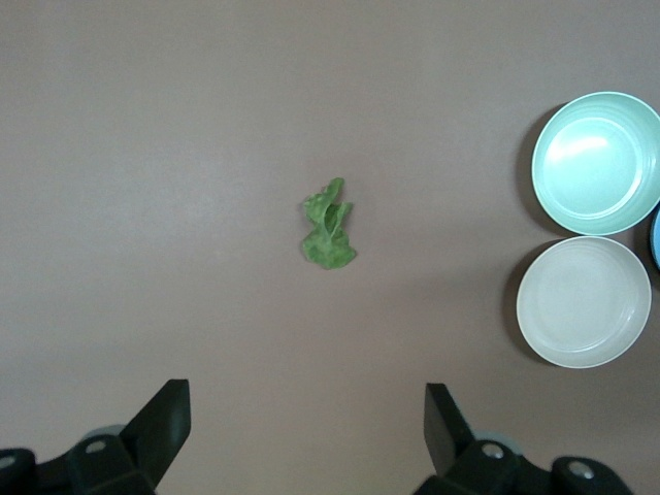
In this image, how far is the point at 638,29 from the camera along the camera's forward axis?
55.9 centimetres

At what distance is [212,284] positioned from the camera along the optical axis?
1.935 feet

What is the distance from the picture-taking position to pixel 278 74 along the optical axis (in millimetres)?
558

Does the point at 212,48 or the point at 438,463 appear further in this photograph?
the point at 212,48

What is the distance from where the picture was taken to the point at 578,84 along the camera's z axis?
56.5cm

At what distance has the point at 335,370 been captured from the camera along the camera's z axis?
608mm

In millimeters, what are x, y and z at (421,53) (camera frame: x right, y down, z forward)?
(123, -279, 557)

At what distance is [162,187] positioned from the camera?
57.2cm

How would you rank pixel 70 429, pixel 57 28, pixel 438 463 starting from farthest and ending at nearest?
pixel 70 429 > pixel 57 28 > pixel 438 463

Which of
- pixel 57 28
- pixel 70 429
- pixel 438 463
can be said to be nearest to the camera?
pixel 438 463

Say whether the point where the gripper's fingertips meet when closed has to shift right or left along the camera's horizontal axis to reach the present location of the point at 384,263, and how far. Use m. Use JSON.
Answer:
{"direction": "right", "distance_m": 0.085}

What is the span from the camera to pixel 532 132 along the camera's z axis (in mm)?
572

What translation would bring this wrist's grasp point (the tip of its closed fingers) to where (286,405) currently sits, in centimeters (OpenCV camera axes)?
(-6.2, 17.4, 44.8)

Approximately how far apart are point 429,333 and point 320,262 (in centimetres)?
19.8

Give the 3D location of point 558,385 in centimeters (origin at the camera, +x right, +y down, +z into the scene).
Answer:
(34.9, 20.7, 61.5)

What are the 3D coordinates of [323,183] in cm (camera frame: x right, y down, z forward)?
(-1.4, -9.9, 57.6)

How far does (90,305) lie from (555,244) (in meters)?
0.682

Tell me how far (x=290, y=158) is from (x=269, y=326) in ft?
0.817

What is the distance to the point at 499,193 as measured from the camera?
0.581m

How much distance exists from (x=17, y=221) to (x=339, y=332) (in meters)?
0.497

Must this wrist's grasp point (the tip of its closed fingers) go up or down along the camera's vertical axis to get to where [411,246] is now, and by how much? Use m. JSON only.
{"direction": "up", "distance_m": 0.070}

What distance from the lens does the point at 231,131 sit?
566mm

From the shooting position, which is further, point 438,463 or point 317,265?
point 317,265

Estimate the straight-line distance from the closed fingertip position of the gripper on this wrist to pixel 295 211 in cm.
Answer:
43.5

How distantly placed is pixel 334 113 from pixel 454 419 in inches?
20.00

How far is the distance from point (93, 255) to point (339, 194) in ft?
1.219

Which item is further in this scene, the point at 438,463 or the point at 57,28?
the point at 57,28
